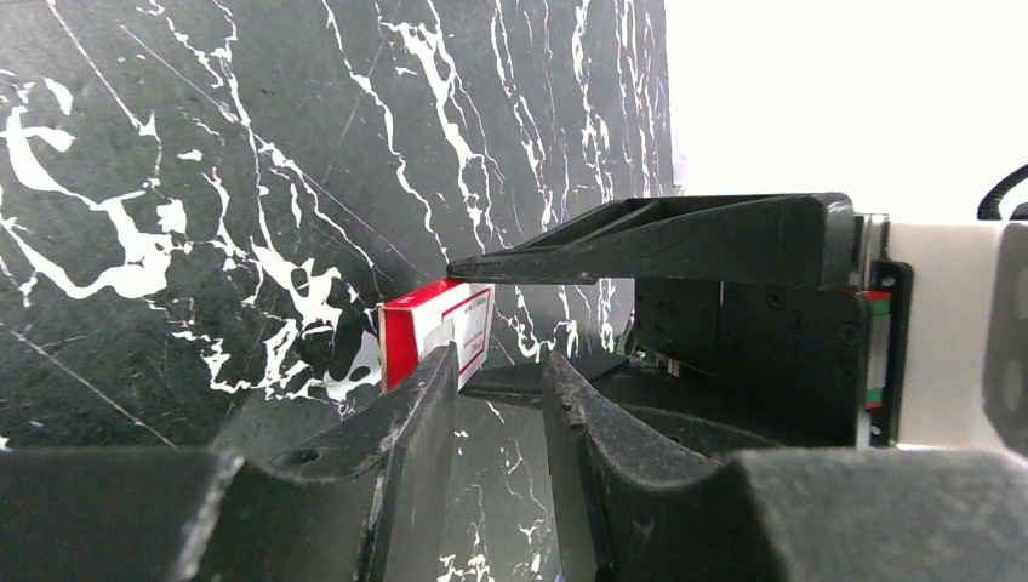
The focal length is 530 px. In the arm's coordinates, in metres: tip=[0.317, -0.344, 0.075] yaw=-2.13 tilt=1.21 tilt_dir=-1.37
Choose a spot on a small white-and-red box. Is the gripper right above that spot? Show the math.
Small white-and-red box: at (440, 314)
Where the gripper would land: (343, 334)
Error right in the picture ≈ 0.007 m
Error up in the picture ≈ 0.009 m
Picture right, in the arm's axes = (cos(yaw), sin(yaw)) = (cos(-2.13), sin(-2.13)) = (-0.531, -0.848)
Picture up, in the arm's axes = (-sin(yaw), cos(yaw)) = (0.848, -0.531)
Move = error right × picture right + error up × picture up = 0.007 × (-0.531, -0.848) + 0.009 × (0.848, -0.531) = (0.004, -0.011) m
Goal = tip + move = (0.317, -0.344) + (0.004, -0.011) = (0.321, -0.355) m
Distance to move = √(0.004² + (-0.011)²) = 0.012 m
Lined up (within 0.02 m)? 0.012 < 0.02, so yes
